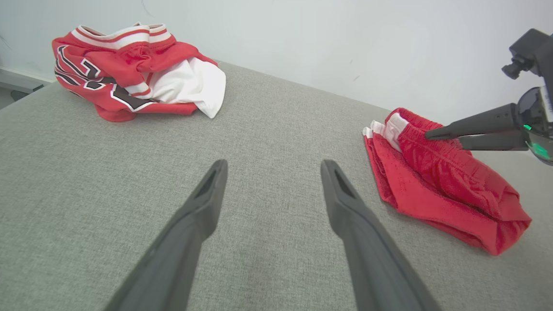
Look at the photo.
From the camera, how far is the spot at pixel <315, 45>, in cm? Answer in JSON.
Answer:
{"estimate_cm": 57.7}
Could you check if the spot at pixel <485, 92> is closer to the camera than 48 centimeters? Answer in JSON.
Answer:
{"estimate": false}
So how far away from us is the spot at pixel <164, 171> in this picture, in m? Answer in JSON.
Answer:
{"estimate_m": 0.203}
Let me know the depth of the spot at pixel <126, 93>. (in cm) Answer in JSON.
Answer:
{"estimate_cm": 22.5}
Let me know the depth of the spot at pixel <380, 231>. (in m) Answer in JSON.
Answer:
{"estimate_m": 0.068}
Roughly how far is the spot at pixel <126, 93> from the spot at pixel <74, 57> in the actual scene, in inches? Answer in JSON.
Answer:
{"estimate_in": 2.8}
